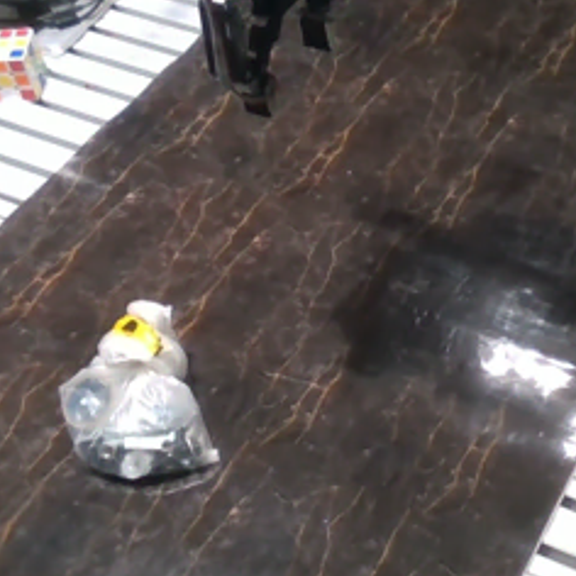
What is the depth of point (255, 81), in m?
0.780
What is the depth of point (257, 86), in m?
0.785
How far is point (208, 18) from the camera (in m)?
0.728
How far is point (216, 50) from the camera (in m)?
0.750
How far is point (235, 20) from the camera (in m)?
0.724
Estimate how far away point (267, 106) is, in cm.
79.7
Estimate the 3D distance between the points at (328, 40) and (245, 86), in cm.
9.8
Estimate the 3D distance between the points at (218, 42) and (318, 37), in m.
0.131
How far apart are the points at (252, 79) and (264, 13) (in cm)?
4.6
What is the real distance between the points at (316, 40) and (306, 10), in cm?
2.5
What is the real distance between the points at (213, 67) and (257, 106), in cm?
4.9
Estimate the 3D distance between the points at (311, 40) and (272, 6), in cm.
10.6
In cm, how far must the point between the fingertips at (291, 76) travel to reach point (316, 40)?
4.2
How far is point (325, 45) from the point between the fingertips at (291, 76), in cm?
4.2
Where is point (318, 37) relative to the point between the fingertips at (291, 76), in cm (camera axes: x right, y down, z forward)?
1.8, -3.4, 1.9
